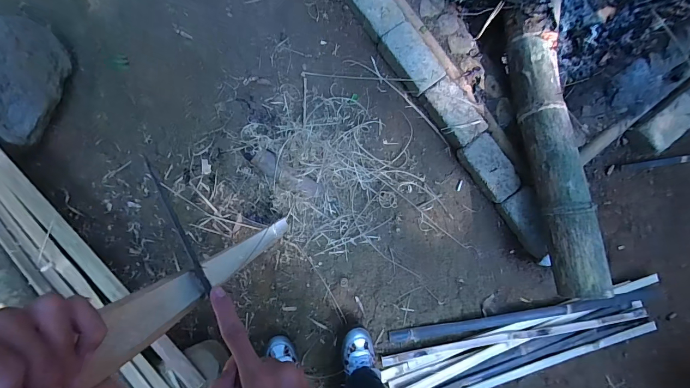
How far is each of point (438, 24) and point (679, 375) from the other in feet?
4.671

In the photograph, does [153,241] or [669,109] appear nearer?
[153,241]

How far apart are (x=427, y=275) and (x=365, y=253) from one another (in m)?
0.213

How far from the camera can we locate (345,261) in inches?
40.38

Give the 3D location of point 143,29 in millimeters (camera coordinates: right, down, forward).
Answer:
(-602, -490, 999)

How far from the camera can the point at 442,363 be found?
1.027m

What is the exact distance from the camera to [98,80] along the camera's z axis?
0.971 metres

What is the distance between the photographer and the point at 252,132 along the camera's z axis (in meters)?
1.019

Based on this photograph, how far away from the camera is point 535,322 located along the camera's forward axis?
106.5cm

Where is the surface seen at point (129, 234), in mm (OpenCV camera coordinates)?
(-619, 115, 965)

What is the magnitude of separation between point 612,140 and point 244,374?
4.260 feet

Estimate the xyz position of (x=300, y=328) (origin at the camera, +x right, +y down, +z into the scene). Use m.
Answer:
(-0.133, 0.398, 0.994)

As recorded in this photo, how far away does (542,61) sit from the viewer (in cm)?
94.4

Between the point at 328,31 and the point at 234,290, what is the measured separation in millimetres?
849

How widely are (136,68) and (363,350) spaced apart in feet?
3.452

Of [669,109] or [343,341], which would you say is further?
[669,109]

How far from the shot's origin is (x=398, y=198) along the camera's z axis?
105.6cm

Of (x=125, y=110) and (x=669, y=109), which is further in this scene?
(x=669, y=109)

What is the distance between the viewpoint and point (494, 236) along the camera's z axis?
1084mm

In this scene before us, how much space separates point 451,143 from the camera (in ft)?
3.485

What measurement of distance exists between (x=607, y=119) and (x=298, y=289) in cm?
111.5
